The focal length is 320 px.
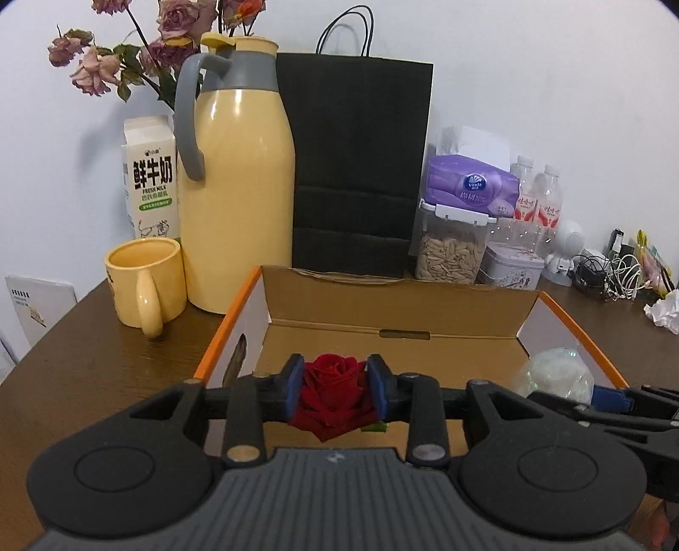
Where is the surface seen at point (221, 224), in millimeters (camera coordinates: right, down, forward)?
(-120, -61, 308)

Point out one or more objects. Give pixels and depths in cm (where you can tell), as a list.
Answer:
- open cardboard box [399,296]: 32.9 cm
- black paper bag [357,169]: 42.5 cm
- seed jar [450,250]: 44.7 cm
- ball [556,373]
- yellow thermos jug [238,190]: 29.7 cm
- milk carton [151,178]: 36.4 cm

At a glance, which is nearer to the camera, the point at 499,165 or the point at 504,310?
the point at 504,310

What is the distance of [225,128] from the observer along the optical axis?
26.9 centimetres

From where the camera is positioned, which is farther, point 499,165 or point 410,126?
point 499,165

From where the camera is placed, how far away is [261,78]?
0.275 m

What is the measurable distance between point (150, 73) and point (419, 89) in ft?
1.288

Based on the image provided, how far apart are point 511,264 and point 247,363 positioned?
1.374 feet

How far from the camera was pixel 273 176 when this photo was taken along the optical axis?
314 mm

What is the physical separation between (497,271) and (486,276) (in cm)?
2.3

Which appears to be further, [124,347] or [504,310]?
[504,310]

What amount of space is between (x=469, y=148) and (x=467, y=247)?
159 millimetres

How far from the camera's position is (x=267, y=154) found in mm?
300

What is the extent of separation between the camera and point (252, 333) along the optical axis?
0.277m

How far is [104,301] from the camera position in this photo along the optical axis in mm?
345

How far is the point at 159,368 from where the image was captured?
0.859ft

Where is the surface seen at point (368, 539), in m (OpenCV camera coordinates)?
(0.005, 0.040, 0.037)

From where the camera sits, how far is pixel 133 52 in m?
0.305
